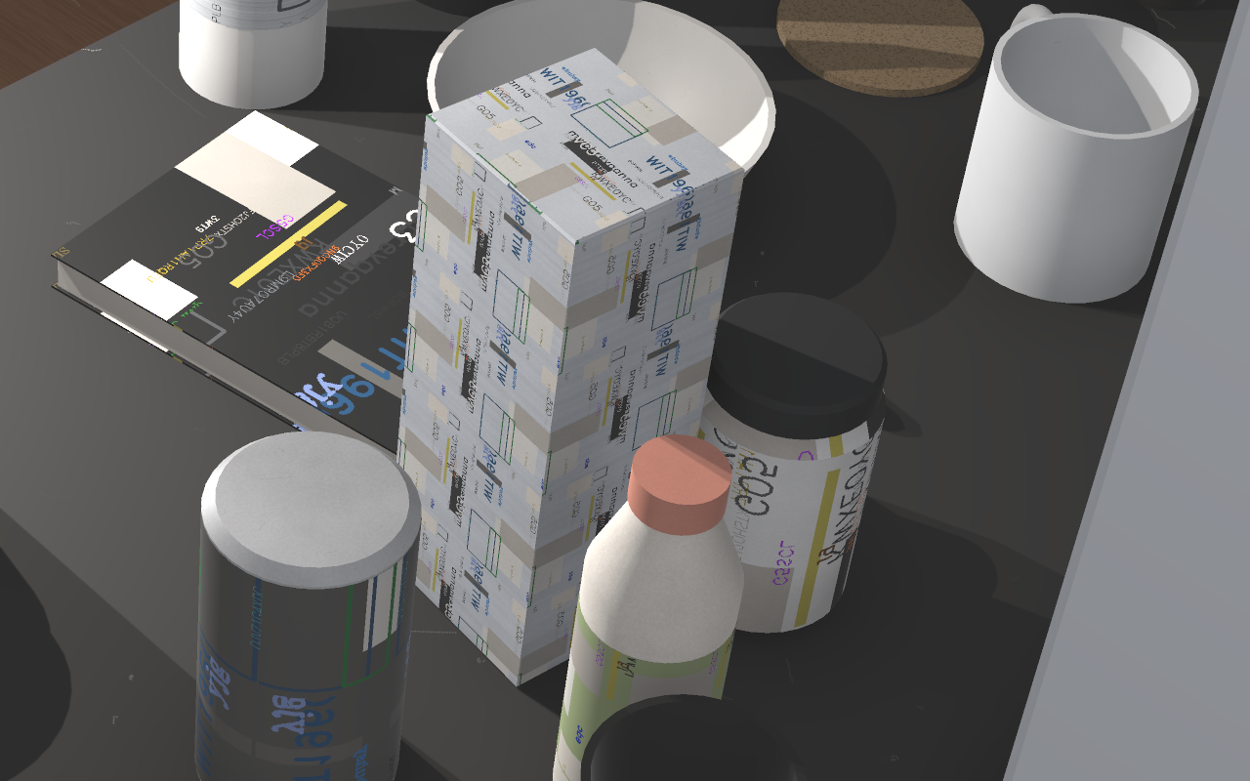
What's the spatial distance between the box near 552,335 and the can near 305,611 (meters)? 0.113 m.
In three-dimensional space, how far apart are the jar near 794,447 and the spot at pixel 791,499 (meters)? 0.021 m.
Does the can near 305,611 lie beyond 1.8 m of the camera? No.
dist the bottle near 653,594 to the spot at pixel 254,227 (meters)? 0.317 m.
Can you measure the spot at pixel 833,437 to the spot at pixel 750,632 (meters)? 0.095 m.
